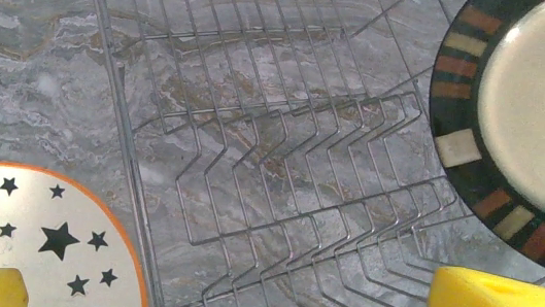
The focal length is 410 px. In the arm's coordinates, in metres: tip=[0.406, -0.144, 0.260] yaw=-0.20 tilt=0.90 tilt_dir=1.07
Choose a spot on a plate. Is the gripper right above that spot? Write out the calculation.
Plate: at (487, 91)
Going straight down, the gripper lands at: (117, 302)
Gap right in the picture ~ 0.236 m
Gap up in the picture ~ 0.144 m
Picture right, in the arm's axes = (cos(yaw), sin(yaw)) = (cos(-0.20), sin(-0.20)) = (0.980, -0.199)
Picture up, in the arm's axes = (-sin(yaw), cos(yaw)) = (0.199, 0.980)
Move = gap right * picture right + gap up * picture up = 0.236 * (0.980, -0.199) + 0.144 * (0.199, 0.980) = (0.260, 0.094) m
Goal = tip + move = (0.406, -0.144) + (0.260, 0.094) = (0.666, -0.050) m
Length of the move = sqrt(0.260**2 + 0.094**2) = 0.276 m
Lined up (within 0.02 m)? 0.276 >= 0.02, so no
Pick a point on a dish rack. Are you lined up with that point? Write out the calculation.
Dish rack: at (270, 143)
Going straight down, the gripper lands at: (117, 302)
Gap right in the picture ~ 0.135 m
Gap up in the picture ~ 0.147 m
Picture right, in the arm's axes = (cos(yaw), sin(yaw)) = (cos(-0.20), sin(-0.20)) = (0.980, -0.199)
Picture up, in the arm's axes = (-sin(yaw), cos(yaw)) = (0.199, 0.980)
Move = gap right * picture right + gap up * picture up = 0.135 * (0.980, -0.199) + 0.147 * (0.199, 0.980) = (0.162, 0.117) m
Goal = tip + move = (0.406, -0.144) + (0.162, 0.117) = (0.568, -0.027) m
Length of the move = sqrt(0.162**2 + 0.117**2) = 0.200 m
Lined up (within 0.02 m)? 0.200 >= 0.02, so no
